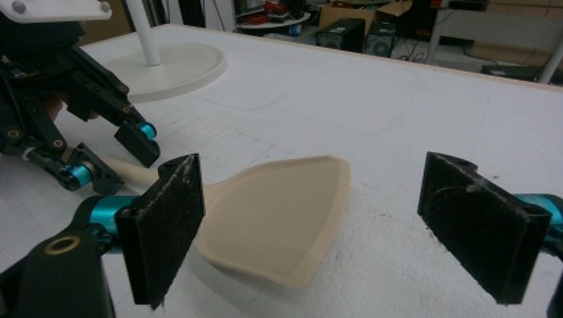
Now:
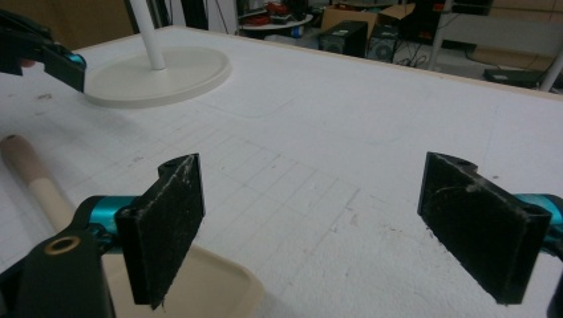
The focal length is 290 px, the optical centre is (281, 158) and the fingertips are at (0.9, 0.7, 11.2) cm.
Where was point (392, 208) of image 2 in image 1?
[382, 195]
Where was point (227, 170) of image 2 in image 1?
[221, 160]
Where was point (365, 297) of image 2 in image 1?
[354, 278]
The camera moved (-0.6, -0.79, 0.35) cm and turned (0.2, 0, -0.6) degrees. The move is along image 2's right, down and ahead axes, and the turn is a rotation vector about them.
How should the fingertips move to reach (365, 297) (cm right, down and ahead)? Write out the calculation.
In image 1: (354, 278)
Lens distortion: small
Without the rotation = (354, 278) rotated by (-0.2, 0, 0.6) degrees = (353, 280)
Parallax in y = 280 - 297 = -17 px
Pixels from centre = 280 - 158 = 122 px
Depth = (focal length × move down - pixels from centre × move ahead) / parallax = (290 × (-0.79) - 122 × 0.35) / (-17) = (-229.1 - 42.7) / (-17) = -271.8 / (-17) = 16.0 cm
Right of the camera = (x - centre x) × depth / focal length = (365 - 281) × 16.0 / 290 = 4.6 cm
Down from the camera = (y - centre y) × depth / focal length = (297 - 158) × 16.0 / 290 = 7.7 cm
From the fingertips = (right, down, depth) - fingertips = (4.6, 7.7, 16.0) - (0.9, 0.7, 11.2) = (3.7, 7.0, 4.8) cm
Between the fingers? no
